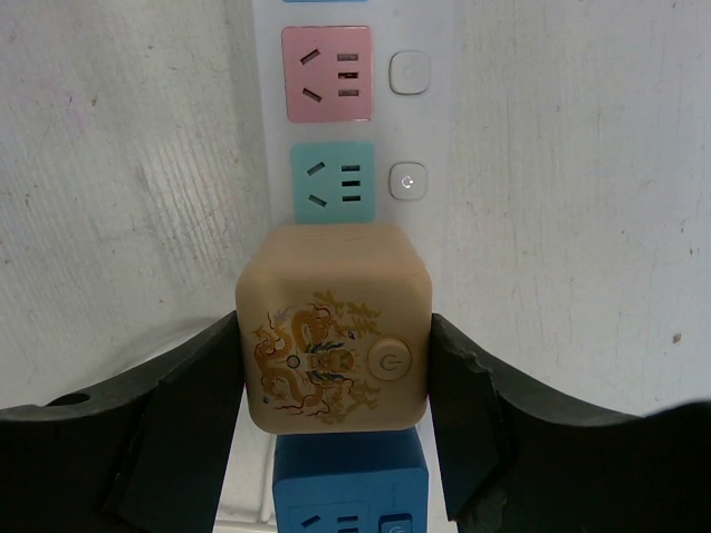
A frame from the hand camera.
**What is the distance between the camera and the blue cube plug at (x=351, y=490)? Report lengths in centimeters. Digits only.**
16.2

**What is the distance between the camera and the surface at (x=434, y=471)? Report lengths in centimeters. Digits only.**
27.9

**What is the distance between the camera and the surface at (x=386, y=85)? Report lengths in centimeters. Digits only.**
17.0

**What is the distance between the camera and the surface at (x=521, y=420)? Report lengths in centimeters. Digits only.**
6.5

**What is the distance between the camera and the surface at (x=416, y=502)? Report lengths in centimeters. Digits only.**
16.6

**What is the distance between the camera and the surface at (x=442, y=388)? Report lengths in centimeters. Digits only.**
11.9

